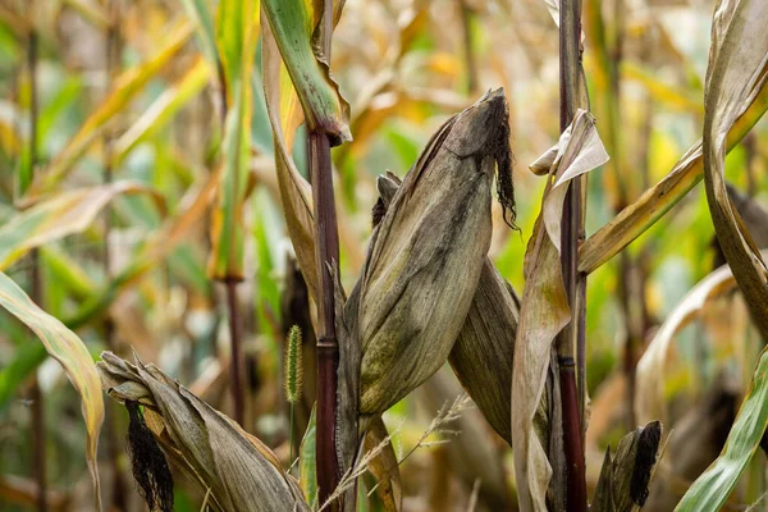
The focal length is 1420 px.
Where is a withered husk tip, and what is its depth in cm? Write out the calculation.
Location: (503, 158)
Endpoints: (498, 88), (510, 227)
Apparent size = √((510 - 498)² + (227 - 88)²) = 140 px
Physical size ≈ 9.5 cm
Distance = focal length · physical size / apparent size = 1420 · 9.5 / 140 = 96.4 cm
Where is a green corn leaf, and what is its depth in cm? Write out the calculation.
Location: (109, 110)
Endpoints: (30, 196), (190, 23)
Apparent size = √((190 - 30)² + (196 - 23)²) = 236 px
Physical size ≈ 27.7 cm
Distance = focal length · physical size / apparent size = 1420 · 27.7 / 236 = 166.7 cm
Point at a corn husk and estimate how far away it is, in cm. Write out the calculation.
Location: (429, 256)
Endpoints: (370, 412), (490, 92)
Apparent size = √((490 - 370)² + (412 - 92)²) = 342 px
Physical size ≈ 23.0 cm
Distance = focal length · physical size / apparent size = 1420 · 23.0 / 342 = 95.5 cm
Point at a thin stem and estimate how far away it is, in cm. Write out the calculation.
Location: (37, 286)
Endpoints: (30, 5), (41, 508)
Apparent size = √((41 - 30)² + (508 - 5)²) = 503 px
Physical size ≈ 61.2 cm
Distance = focal length · physical size / apparent size = 1420 · 61.2 / 503 = 172.8 cm
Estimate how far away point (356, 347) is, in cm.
95.9
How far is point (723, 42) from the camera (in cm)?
99.1
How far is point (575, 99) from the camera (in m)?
0.992
